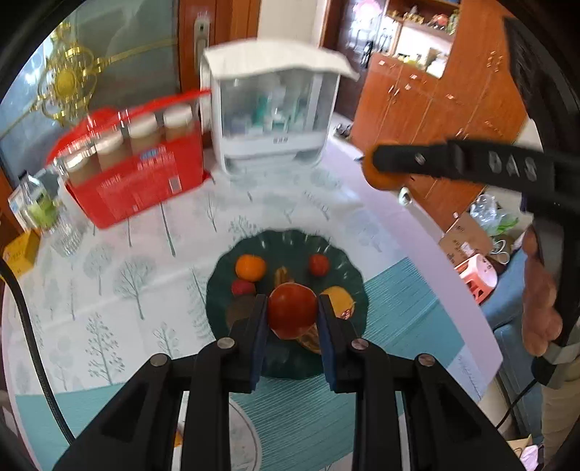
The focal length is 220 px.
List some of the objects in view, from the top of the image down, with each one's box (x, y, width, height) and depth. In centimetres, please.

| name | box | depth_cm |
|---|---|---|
| wooden cabinet | [351, 54, 51, 98] | 146.6 |
| wooden cabinet | [377, 80, 54, 64] | 136.1 |
| red gift box | [47, 91, 163, 138] | 36.1 |
| wooden cabinet | [408, 179, 76, 53] | 142.8 |
| cardboard box | [439, 213, 54, 54] | 117.6 |
| dark green plate | [206, 230, 162, 149] | 37.5 |
| small red fruit | [231, 279, 25, 17] | 30.9 |
| yellow round fruit | [321, 286, 34, 33] | 29.0 |

